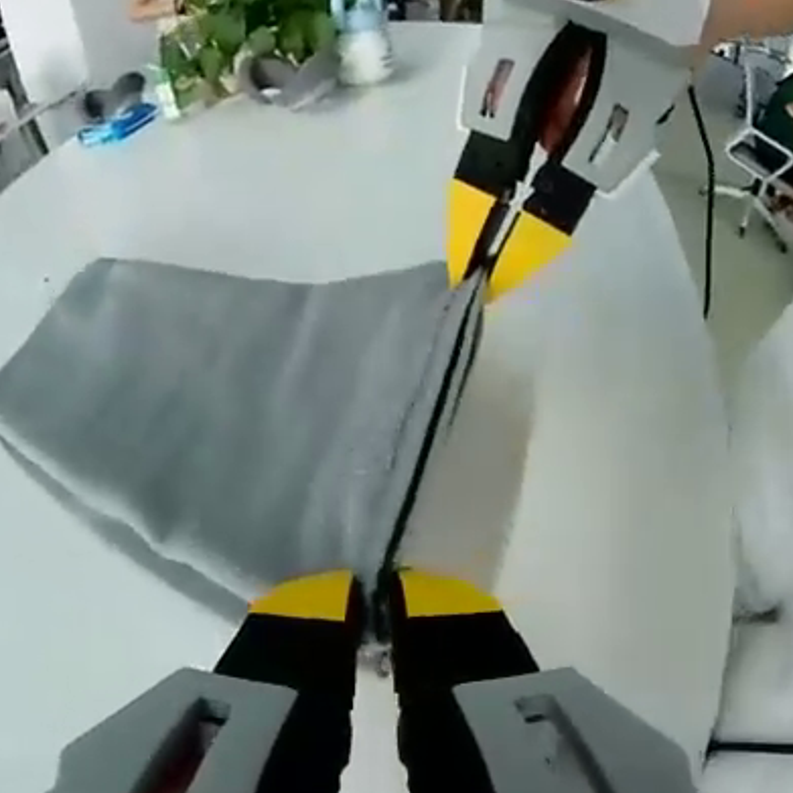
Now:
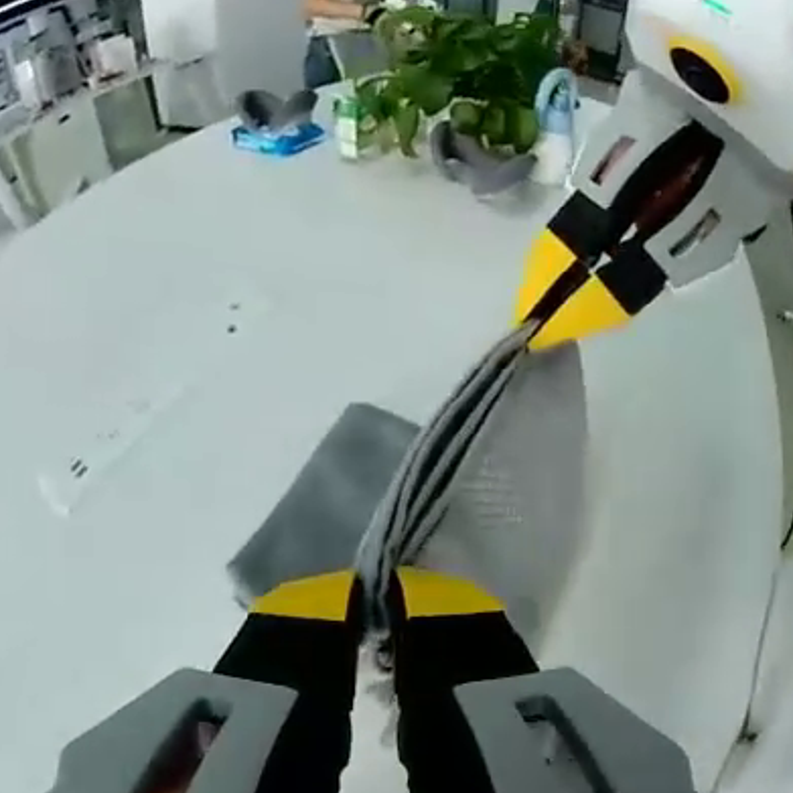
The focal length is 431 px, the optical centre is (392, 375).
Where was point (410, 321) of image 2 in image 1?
[196, 216]
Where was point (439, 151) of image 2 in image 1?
[250, 83]
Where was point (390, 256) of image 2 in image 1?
[191, 176]
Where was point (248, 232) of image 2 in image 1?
[78, 204]
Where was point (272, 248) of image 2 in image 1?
[94, 207]
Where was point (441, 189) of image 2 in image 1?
[260, 116]
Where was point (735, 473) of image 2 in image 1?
[606, 265]
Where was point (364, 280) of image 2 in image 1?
[163, 202]
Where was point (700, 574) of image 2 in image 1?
[573, 380]
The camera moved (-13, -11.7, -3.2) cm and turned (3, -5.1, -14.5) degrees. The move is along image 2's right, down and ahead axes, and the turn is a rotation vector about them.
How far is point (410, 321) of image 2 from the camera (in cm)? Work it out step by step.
Same point in image 1: (196, 216)
Lens distortion: too large to triangulate
Estimated depth ≈ 41.4 cm
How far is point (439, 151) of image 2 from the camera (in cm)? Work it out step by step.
Same point in image 1: (250, 83)
Lens distortion: too large to triangulate
Estimated depth ≈ 59.9 cm
